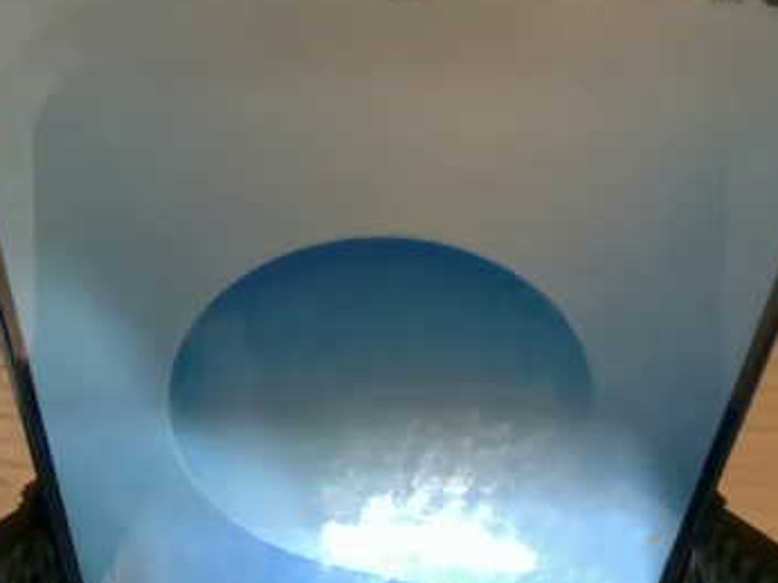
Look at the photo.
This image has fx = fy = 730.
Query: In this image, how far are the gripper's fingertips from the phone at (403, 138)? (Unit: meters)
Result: Approx. 0.056 m.
